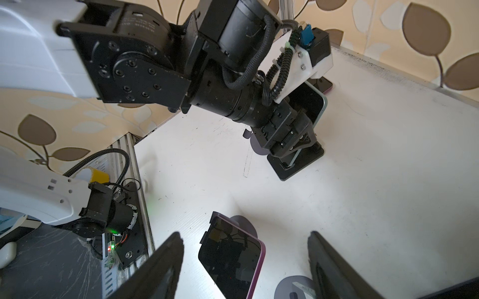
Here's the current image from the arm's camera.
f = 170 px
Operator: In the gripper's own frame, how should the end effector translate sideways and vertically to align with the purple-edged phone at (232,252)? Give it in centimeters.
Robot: Left 1.7 cm / down 14.0 cm
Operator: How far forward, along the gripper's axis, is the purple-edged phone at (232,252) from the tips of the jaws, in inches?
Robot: Approx. 3.3 in
